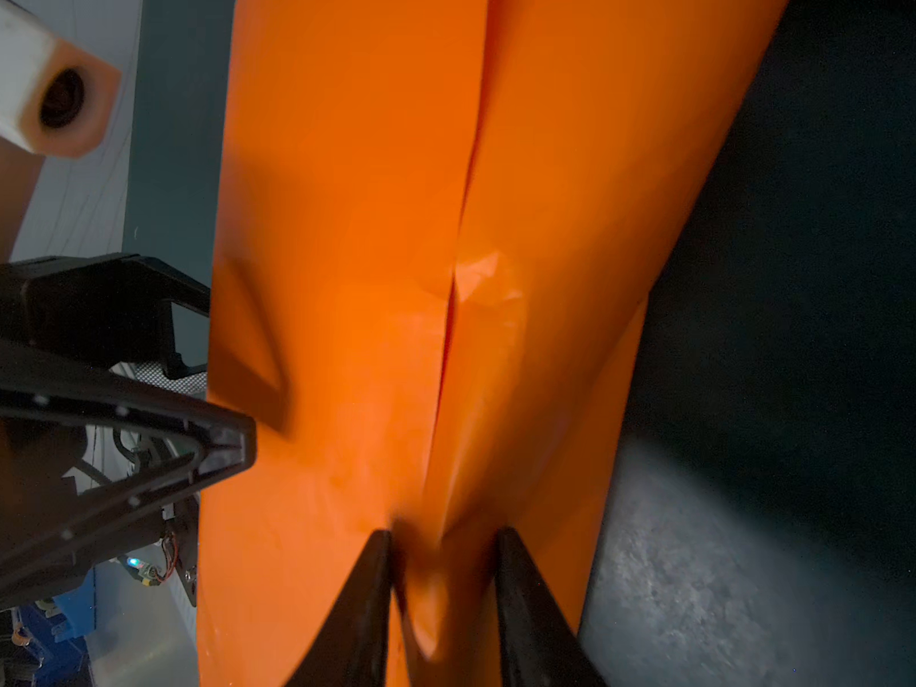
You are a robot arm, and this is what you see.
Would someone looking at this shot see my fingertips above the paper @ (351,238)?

no

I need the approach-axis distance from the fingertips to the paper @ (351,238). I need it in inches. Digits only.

1.2

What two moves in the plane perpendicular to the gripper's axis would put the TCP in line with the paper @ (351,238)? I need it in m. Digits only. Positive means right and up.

(-0.019, 0.065)

